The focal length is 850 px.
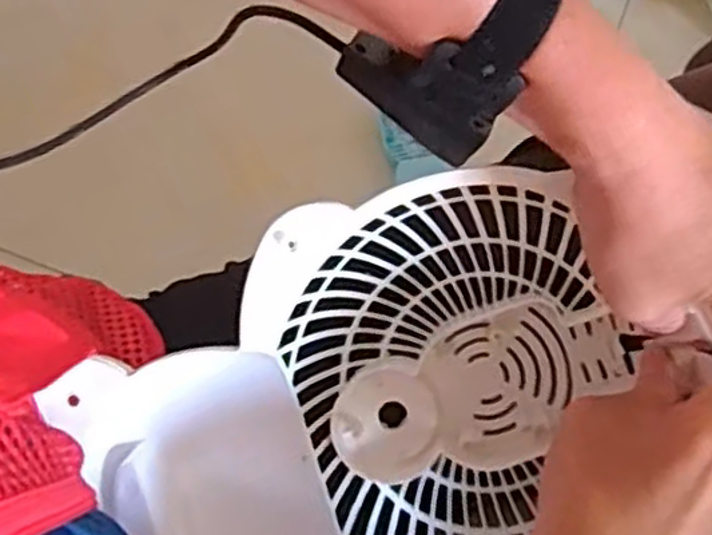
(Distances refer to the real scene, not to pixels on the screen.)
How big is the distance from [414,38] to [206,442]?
0.783 feet

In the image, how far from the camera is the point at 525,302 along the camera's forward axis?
454mm

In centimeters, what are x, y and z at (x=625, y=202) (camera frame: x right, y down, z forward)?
(10.0, -2.4, 30.8)

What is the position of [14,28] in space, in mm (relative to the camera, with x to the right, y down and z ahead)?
(-455, -322, 1155)

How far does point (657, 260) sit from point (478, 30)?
0.371 ft

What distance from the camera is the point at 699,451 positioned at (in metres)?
0.323

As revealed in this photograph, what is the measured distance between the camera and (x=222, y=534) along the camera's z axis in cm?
43.8

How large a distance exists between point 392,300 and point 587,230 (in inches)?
6.01

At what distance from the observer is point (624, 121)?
29.5cm

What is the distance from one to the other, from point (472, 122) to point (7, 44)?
986 mm

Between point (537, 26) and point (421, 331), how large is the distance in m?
0.216

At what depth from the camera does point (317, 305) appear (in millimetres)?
424

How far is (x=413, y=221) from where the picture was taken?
1.381 ft

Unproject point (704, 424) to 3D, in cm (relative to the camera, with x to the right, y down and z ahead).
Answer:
(13.5, 6.0, 32.7)

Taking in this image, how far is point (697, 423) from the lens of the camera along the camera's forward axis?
1.080 ft

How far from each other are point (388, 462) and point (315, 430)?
0.043 metres

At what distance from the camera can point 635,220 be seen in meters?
0.309

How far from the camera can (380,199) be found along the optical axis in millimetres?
377

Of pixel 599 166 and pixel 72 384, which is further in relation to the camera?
pixel 72 384
